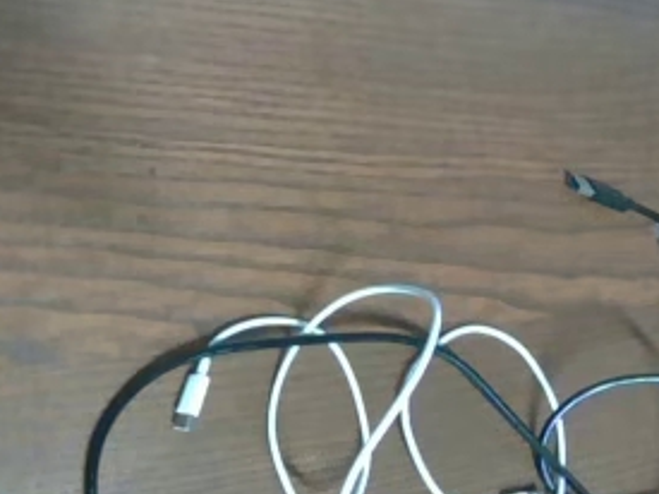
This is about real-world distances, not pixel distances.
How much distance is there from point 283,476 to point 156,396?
0.222 ft

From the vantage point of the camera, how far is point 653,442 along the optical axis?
46.7cm

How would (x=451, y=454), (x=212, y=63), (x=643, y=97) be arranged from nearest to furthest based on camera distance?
1. (x=212, y=63)
2. (x=451, y=454)
3. (x=643, y=97)

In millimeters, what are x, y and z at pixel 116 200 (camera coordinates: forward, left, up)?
(324, 91, 20)

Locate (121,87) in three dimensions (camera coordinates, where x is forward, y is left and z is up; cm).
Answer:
(33.6, 9.2, 7.0)

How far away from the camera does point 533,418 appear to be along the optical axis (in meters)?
0.423

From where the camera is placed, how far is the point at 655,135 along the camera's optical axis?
52.8cm

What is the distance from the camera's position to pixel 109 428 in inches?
11.87

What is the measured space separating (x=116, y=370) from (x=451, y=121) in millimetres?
231

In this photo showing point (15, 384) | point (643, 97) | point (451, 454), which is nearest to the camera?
point (15, 384)

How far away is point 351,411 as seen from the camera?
0.365 m

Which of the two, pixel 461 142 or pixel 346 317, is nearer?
pixel 346 317

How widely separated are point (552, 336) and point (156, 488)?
9.34 inches

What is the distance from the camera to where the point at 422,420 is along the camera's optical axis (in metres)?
0.385

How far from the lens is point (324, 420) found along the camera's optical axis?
1.168 feet

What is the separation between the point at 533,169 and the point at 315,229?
0.503 ft

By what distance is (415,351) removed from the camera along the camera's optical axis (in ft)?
1.286

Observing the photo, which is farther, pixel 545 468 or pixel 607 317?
pixel 607 317

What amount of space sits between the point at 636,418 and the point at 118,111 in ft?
1.092

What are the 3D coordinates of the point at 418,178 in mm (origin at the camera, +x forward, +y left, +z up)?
(416, -44, 35)

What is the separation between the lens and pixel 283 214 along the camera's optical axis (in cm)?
36.8

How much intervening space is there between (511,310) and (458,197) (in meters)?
0.066

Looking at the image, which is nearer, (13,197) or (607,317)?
(13,197)
